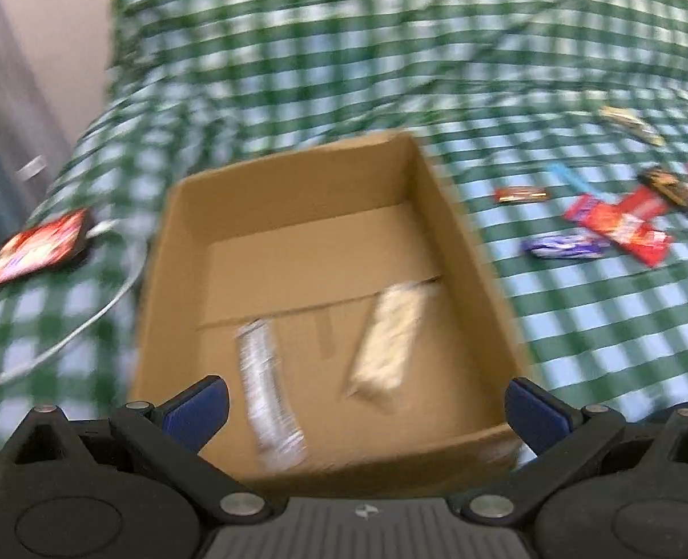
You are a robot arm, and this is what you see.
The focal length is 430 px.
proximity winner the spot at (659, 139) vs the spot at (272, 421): the spot at (272, 421)
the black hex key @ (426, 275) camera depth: not in view
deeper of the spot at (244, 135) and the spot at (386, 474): the spot at (244, 135)
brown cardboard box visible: true
